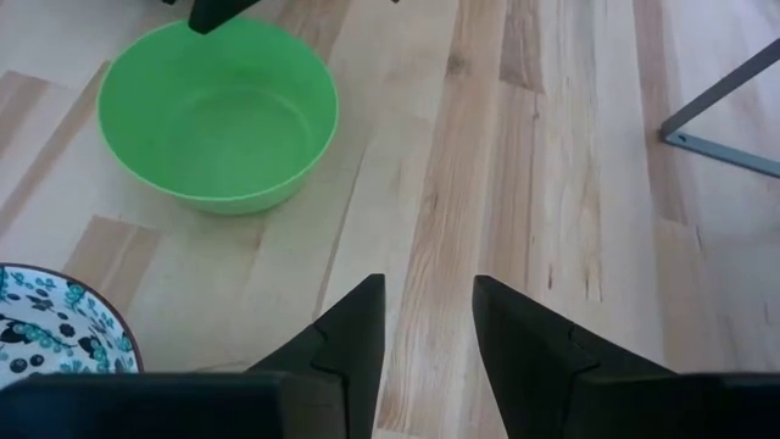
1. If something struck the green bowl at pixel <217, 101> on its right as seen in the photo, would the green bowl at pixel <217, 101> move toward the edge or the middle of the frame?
the edge
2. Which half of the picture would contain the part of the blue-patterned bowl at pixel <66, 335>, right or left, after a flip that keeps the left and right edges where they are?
left
